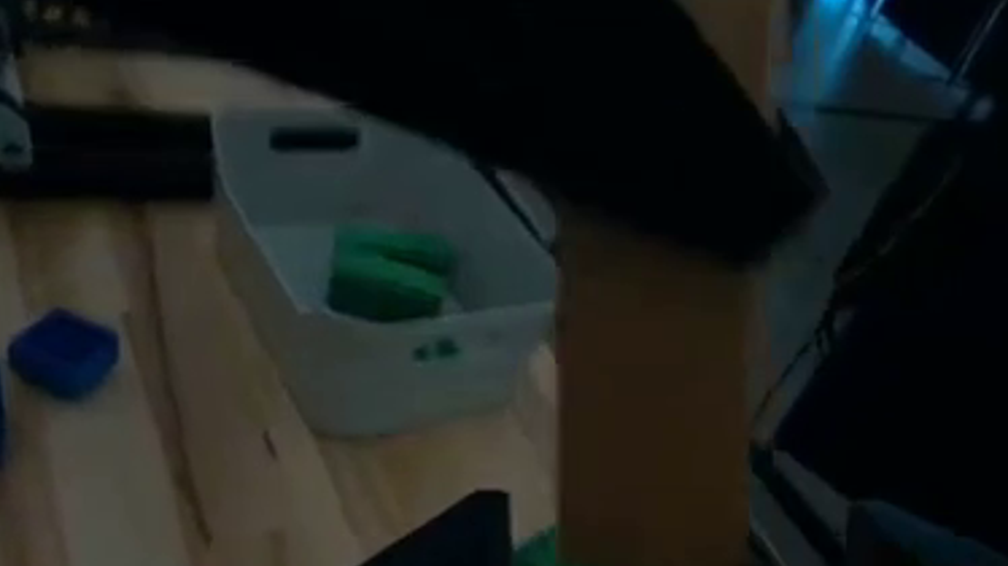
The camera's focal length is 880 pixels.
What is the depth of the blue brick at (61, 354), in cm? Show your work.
Actual size ≈ 3.5 cm
Endpoints: (45, 388), (80, 318)
Size in pixels = √((80 - 45)² + (388 - 318)²) = 78 px
Distance = focal length · actual size / size in pixels = 880 · 3.5 / 78 = 39.5 cm
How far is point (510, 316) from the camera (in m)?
0.436
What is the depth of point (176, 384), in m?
0.433
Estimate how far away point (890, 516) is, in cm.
9.8
